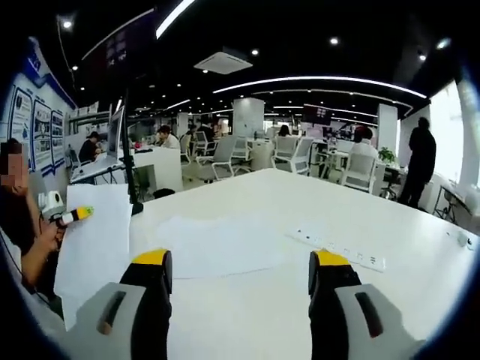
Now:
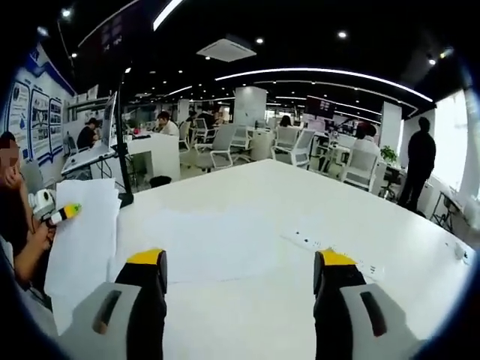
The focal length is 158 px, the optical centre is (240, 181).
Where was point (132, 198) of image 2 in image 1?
[141, 206]
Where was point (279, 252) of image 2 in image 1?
[283, 249]
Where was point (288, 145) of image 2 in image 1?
[287, 154]
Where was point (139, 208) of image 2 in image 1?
[148, 216]
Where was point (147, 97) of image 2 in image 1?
[146, 111]
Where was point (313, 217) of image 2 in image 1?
[314, 218]
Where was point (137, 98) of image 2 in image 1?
[137, 112]
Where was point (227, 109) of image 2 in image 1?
[226, 121]
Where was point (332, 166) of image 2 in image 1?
[332, 172]
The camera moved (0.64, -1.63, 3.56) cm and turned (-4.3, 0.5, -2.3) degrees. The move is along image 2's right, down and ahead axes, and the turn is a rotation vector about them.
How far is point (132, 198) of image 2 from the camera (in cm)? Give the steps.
Match in image 1: (141, 206)
Lens distortion: too large to triangulate
Depth ≈ 42.7 cm
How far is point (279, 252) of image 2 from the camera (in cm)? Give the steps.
Match in image 1: (283, 249)
Lens distortion: too large to triangulate
Depth ≈ 30.8 cm
